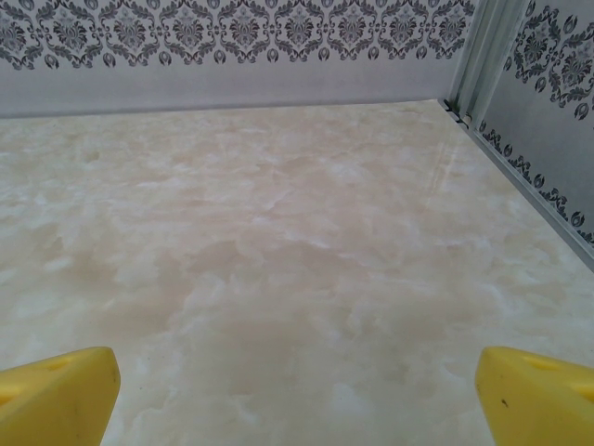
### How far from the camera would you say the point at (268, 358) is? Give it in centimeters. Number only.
19

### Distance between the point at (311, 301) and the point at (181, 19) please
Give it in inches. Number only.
13

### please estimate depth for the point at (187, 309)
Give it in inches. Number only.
8

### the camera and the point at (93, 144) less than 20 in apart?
yes

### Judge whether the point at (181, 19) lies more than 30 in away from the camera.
no

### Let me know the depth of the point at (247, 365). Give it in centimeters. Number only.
19

